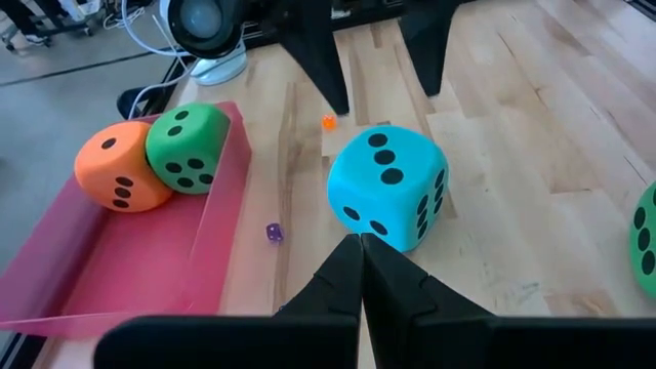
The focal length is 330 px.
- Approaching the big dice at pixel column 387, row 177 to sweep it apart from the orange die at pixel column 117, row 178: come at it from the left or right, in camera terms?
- Left.
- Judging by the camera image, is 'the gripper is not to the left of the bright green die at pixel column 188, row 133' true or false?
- True.
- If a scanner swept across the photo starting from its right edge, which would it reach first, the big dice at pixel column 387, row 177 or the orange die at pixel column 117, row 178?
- The big dice.
